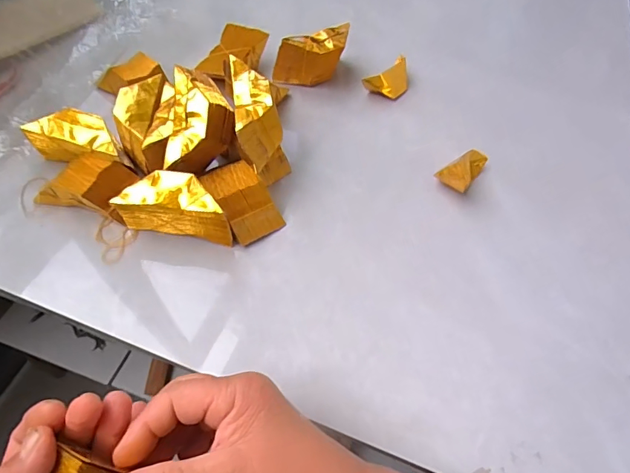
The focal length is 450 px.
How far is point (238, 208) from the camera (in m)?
0.369
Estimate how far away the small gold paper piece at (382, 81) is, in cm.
49.8
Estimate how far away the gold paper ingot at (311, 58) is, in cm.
49.1
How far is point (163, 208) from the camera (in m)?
0.353
